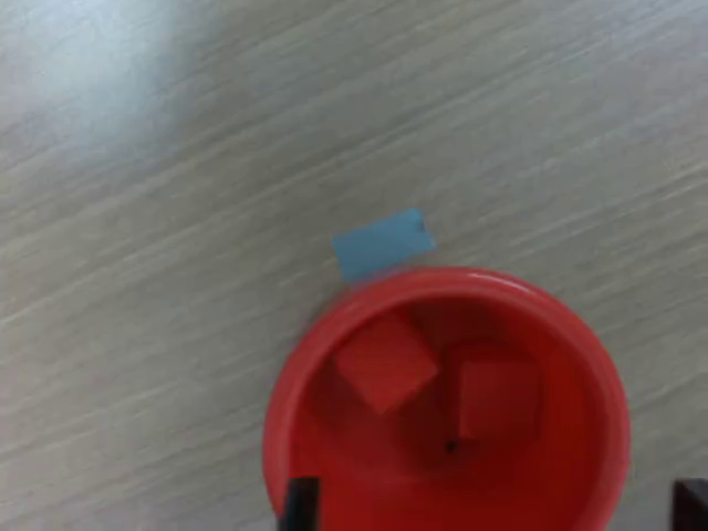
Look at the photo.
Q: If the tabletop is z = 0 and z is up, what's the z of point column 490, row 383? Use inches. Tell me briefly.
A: It's 1.2 inches up.
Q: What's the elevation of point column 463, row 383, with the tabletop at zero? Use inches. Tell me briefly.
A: It's 1.2 inches up.
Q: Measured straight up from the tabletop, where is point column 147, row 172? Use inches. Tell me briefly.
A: Its height is 0.0 inches.
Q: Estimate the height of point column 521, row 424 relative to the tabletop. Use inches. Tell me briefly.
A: It's 1.1 inches up.
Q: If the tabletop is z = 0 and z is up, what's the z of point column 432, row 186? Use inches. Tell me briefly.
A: Its height is 0.0 inches.
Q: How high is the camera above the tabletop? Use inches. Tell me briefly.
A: It's 9.4 inches up.
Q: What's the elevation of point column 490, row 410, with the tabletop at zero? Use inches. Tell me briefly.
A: Its height is 1.1 inches.
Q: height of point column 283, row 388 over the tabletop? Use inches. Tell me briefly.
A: It's 2.9 inches up.
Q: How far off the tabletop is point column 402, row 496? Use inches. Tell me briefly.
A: It's 0.7 inches up.
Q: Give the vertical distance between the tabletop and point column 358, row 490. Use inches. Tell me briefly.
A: Its height is 0.9 inches.
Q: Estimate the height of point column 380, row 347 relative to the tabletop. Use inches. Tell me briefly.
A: Its height is 1.0 inches.
